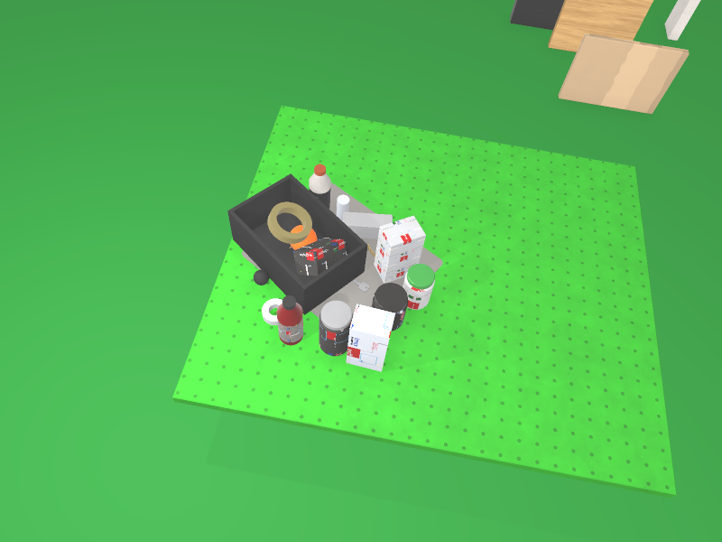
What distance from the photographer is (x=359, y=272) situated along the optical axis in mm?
1511

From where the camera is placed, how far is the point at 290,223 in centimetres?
159.8

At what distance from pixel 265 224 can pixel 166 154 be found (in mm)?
1273

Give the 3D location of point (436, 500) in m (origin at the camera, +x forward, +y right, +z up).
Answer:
(1.887, 0.243, -0.739)

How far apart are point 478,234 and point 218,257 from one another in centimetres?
115.0

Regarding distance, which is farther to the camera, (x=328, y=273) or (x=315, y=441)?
(x=315, y=441)

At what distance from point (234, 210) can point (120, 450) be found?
3.199ft

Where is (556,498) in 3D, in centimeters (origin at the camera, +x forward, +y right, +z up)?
(191.8, 63.9, -74.3)

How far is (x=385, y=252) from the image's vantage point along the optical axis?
1427mm

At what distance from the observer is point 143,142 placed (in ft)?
8.744

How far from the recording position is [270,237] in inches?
61.75

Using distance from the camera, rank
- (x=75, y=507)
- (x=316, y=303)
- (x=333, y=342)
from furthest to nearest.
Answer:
(x=75, y=507)
(x=316, y=303)
(x=333, y=342)

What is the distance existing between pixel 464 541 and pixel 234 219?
121.6 centimetres

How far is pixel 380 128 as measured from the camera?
72.19 inches

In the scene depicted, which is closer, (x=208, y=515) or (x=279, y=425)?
(x=208, y=515)

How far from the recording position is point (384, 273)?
148.9cm

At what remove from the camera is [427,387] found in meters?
1.365

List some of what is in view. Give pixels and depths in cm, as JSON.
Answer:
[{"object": "cylinder", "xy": [342, 205], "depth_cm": 156.0}, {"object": "bottle", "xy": [320, 184], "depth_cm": 152.2}, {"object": "box", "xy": [319, 256], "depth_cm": 140.4}]
